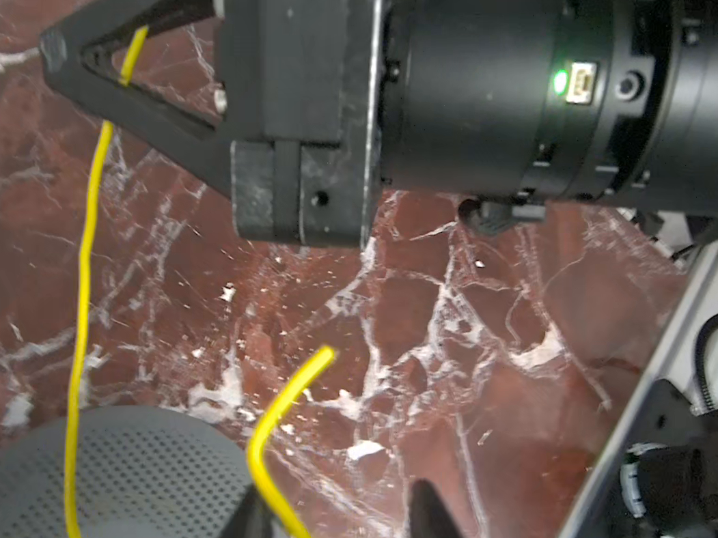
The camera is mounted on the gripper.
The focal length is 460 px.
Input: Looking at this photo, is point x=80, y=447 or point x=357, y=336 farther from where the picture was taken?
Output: point x=357, y=336
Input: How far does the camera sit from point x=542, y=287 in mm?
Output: approximately 471 millimeters
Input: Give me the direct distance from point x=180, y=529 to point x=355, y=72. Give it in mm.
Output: approximately 254 millimeters
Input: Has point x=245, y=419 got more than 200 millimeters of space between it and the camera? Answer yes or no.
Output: yes
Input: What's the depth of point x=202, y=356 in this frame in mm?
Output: approximately 352 millimeters
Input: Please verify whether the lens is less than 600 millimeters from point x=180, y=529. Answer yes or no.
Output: yes
